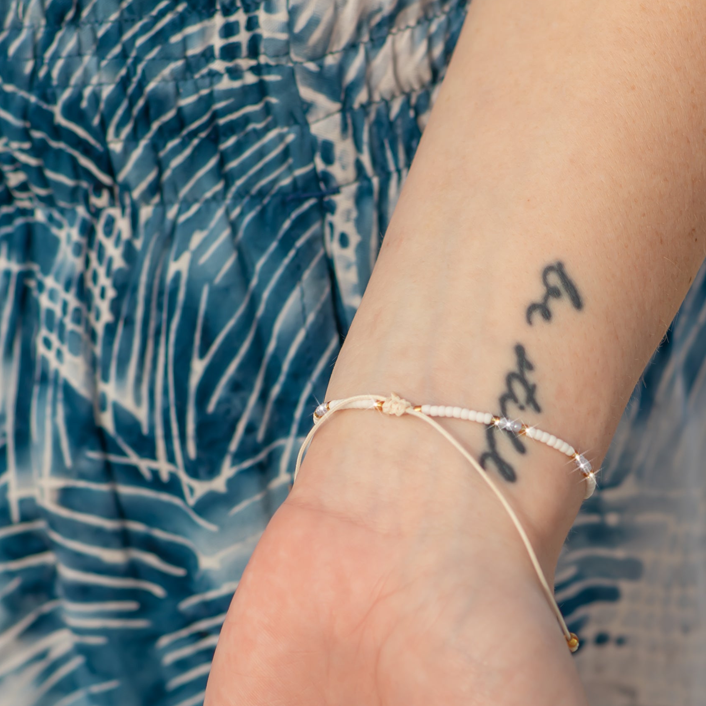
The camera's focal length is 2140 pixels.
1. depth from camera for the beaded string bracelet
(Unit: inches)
about 16.8 inches
